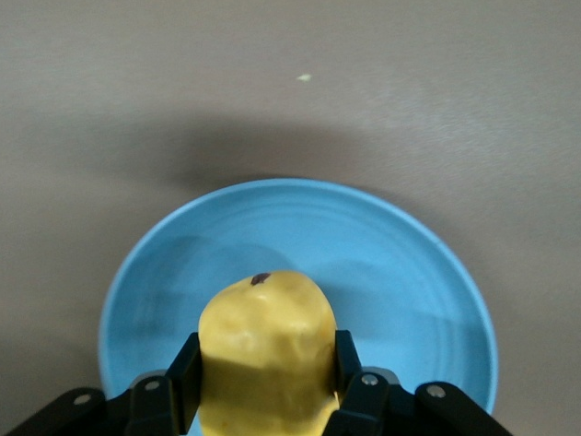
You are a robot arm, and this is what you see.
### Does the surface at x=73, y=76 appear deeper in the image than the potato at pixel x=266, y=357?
yes

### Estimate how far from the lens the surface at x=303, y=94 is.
approximately 6.8in

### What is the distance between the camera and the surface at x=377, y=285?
approximately 7.0in

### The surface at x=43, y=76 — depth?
approximately 7.3in

